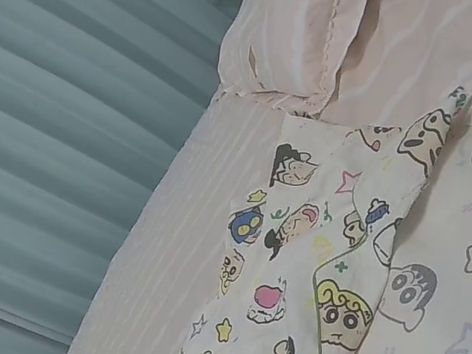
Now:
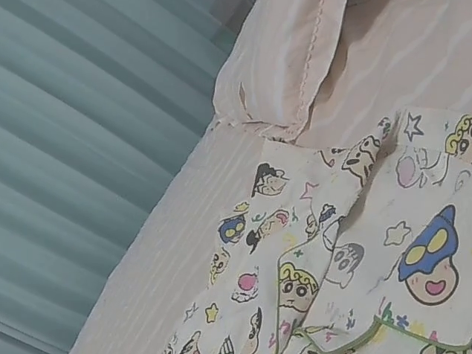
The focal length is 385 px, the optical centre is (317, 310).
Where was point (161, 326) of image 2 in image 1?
[165, 333]
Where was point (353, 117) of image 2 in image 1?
[396, 87]
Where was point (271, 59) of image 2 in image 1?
[288, 17]
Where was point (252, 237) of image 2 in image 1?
[272, 238]
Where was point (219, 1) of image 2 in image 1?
out of view
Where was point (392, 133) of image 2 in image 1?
[466, 109]
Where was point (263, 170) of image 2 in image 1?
[284, 153]
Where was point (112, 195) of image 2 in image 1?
[112, 174]
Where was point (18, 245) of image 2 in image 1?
[15, 230]
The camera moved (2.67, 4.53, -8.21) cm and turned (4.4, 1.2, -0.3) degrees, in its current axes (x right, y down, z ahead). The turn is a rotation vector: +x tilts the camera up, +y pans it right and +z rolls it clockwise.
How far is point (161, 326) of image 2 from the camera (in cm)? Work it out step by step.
Same point in image 1: (165, 333)
Lens distortion: too large to triangulate
Depth ~ 60.1 cm
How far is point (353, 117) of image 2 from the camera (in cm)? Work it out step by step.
Same point in image 1: (396, 87)
Lens distortion: too large to triangulate
Depth ~ 43.6 cm
